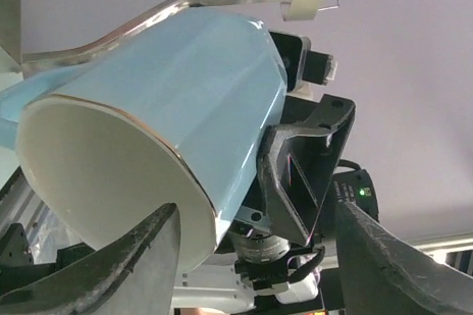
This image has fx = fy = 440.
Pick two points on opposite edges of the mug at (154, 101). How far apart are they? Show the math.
True size ≈ 11.0 cm
Edges: (92, 247), (194, 9)
Size in pixels = √((194 - 92)² + (247 - 9)²) = 259 px
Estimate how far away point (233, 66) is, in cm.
17.4
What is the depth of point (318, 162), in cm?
25.4
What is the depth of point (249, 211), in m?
0.255
